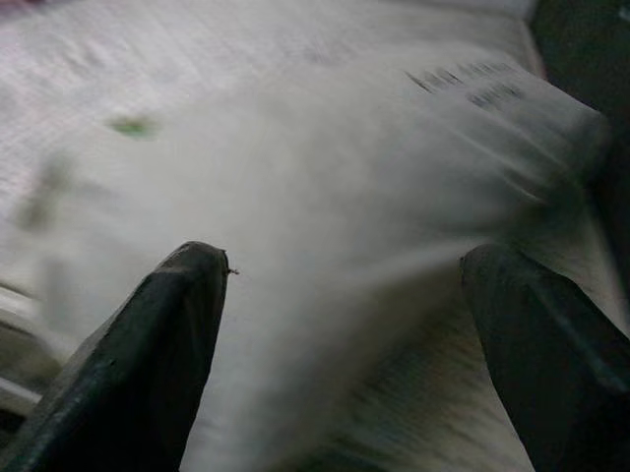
Camera distance of point (x=128, y=314)?
A) 1.3 inches B) 2.6 inches C) 5.1 inches
-> B
What's the z-distance of point (x=267, y=171) from the camera?
A) 22.5 inches B) 11.1 inches
-> B
Need to know the nearer one: point (x=340, y=145) or point (x=283, y=213).
A) point (x=283, y=213) B) point (x=340, y=145)
-> A
Please tell me the depth of point (x=438, y=385) as seen from the camera.
A) 120.6 inches B) 27.2 inches C) 57.3 inches D) 12.9 inches
-> D
What's the z-distance of point (x=469, y=270) from the camera?
A) 4.1 inches B) 6.4 inches
-> A
